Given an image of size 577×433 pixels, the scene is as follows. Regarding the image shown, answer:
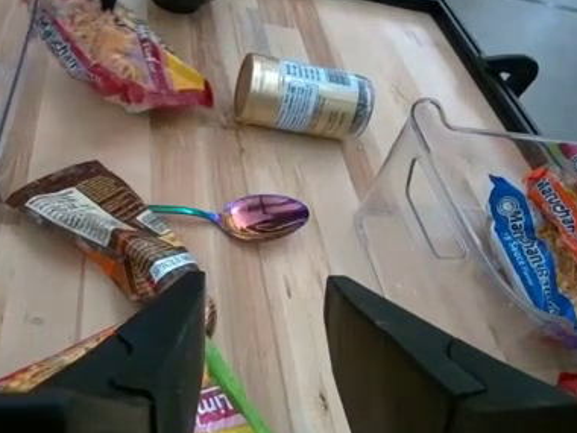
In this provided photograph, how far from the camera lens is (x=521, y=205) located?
41.1cm

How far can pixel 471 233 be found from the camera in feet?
0.943

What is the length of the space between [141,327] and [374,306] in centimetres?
4.0

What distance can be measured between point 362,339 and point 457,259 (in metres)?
0.229

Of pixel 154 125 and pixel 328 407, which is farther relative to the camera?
pixel 154 125

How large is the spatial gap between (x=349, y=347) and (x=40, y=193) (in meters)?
0.273

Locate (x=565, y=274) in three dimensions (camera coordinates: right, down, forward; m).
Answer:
(0.197, 0.041, 0.382)

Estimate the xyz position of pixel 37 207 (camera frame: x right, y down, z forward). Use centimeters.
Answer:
(-15.6, -0.6, 28.9)

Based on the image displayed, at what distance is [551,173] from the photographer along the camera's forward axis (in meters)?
0.413

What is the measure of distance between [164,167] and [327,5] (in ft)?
1.250

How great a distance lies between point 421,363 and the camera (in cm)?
6.9

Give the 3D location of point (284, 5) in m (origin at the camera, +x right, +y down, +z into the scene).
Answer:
(-0.006, -0.258, 0.603)

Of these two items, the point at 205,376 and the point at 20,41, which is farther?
the point at 20,41

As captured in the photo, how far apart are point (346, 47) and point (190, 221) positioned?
337 mm

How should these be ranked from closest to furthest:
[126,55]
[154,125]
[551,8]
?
[126,55], [154,125], [551,8]

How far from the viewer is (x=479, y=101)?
612 mm

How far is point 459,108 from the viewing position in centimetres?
58.7

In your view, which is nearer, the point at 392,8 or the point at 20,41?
the point at 20,41

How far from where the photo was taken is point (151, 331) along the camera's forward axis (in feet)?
0.240

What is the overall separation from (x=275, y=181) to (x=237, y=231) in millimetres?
75

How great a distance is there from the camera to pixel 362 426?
8.7 centimetres

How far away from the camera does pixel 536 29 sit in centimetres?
323.3

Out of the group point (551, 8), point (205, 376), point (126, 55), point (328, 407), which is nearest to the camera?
point (205, 376)
